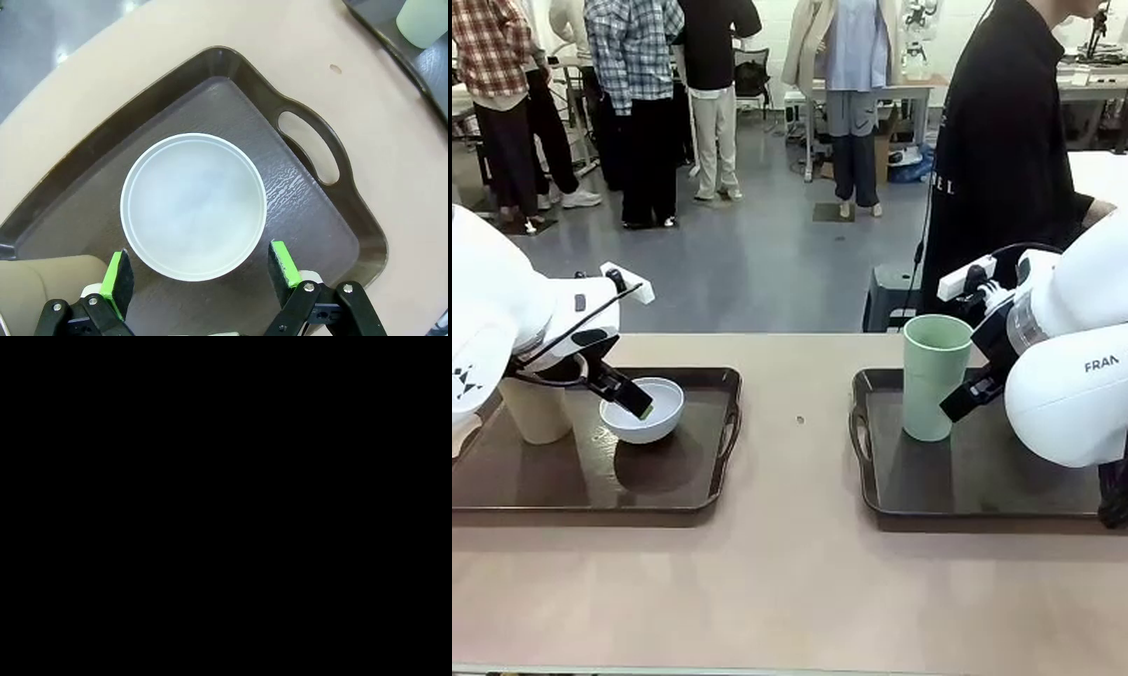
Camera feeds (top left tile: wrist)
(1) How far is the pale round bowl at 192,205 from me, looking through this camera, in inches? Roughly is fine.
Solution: 9 in.
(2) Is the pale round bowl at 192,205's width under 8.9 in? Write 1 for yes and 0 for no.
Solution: 1
